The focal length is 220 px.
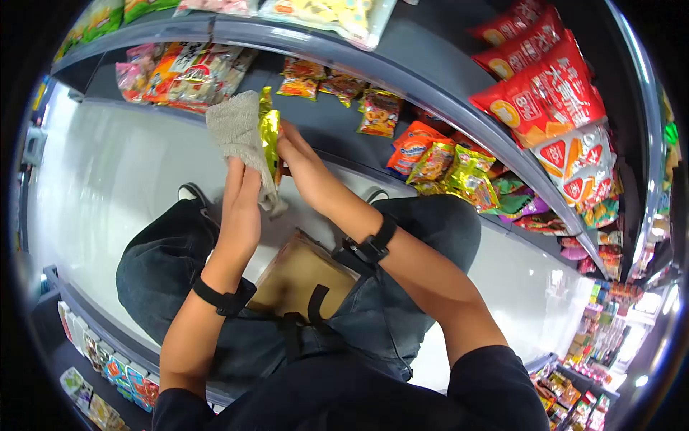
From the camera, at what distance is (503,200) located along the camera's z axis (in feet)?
2.161

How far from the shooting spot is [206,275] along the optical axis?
0.220m

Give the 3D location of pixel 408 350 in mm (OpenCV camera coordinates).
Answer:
(120, 283, 390)

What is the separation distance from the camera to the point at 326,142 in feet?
2.178

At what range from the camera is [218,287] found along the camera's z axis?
0.223m

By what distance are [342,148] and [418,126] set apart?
0.252 metres

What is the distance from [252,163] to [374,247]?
17.7 centimetres

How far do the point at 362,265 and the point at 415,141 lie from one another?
0.383 m

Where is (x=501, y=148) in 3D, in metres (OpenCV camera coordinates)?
(0.286, -0.128, 0.332)

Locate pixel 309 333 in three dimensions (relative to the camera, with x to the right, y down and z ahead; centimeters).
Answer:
(-8.8, 24.9, 41.6)

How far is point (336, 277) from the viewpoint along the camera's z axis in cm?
52.3

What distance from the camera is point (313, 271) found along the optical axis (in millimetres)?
501

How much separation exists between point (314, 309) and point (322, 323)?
1.78 inches

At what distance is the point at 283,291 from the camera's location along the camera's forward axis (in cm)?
48.8

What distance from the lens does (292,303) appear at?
49.3 cm

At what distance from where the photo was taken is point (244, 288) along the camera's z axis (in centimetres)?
29.2
